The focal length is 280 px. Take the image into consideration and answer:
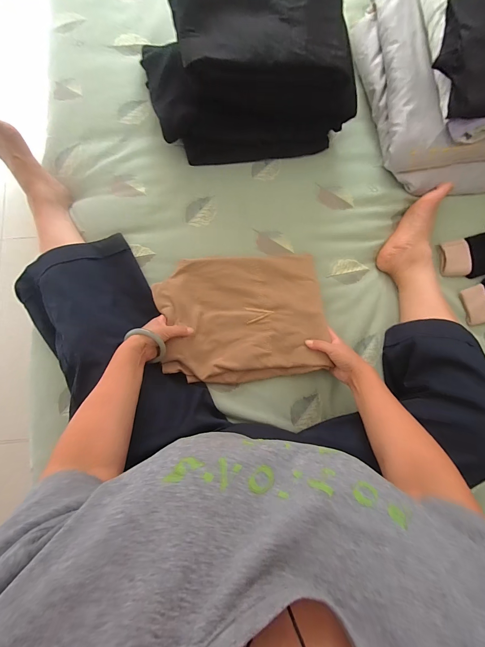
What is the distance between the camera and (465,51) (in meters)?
0.530

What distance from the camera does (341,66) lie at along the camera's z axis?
514mm

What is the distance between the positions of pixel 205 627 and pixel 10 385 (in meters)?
1.404

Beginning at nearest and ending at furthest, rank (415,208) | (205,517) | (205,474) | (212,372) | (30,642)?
(30,642), (205,517), (205,474), (212,372), (415,208)

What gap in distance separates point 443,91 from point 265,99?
1.212ft

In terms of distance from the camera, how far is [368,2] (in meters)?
0.745

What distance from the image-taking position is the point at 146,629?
15.1cm

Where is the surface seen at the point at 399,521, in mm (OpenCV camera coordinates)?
(119, 150, 214)

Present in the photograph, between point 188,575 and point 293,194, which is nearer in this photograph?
point 188,575

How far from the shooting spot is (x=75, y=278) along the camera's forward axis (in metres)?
0.545

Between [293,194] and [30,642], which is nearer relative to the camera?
[30,642]

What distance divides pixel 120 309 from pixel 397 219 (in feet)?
2.145

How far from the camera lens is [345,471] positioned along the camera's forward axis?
0.811 ft

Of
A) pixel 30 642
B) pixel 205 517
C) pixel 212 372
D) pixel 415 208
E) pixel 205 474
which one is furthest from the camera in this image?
pixel 415 208

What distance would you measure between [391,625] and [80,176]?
0.837m

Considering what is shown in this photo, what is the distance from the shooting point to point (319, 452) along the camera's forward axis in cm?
27.3

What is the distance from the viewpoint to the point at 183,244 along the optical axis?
24.62 inches

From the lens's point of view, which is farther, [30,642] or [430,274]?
[430,274]

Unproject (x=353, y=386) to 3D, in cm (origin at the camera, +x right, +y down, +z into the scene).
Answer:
(20.4, 11.5, 51.6)

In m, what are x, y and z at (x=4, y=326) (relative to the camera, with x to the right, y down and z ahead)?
(-1.002, 0.014, 1.188)

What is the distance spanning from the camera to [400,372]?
54.7 centimetres

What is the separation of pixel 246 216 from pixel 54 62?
62.7 cm

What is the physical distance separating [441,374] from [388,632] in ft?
1.366
